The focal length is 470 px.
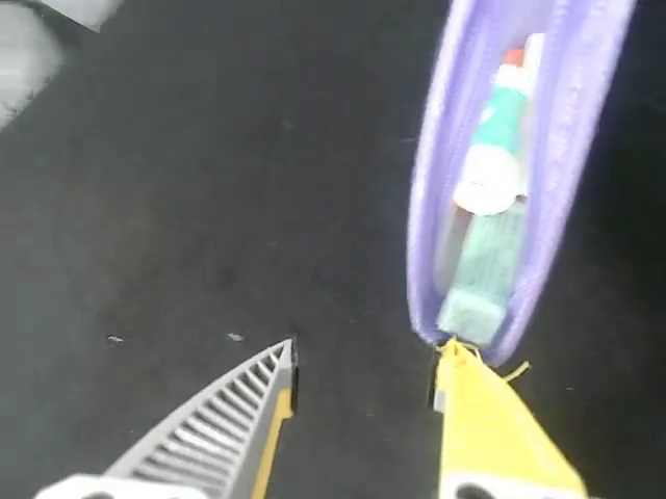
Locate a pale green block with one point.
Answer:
[477, 286]

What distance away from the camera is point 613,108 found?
0.958 feet

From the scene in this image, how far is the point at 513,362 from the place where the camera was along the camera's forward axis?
29.1 centimetres

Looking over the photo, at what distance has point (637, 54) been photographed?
29.1cm

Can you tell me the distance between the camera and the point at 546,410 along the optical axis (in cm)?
27.8

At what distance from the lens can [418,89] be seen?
33.5cm

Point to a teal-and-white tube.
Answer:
(501,124)

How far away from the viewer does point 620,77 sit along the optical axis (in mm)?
294

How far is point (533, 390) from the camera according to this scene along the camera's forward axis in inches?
11.12

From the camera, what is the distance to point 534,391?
0.926ft
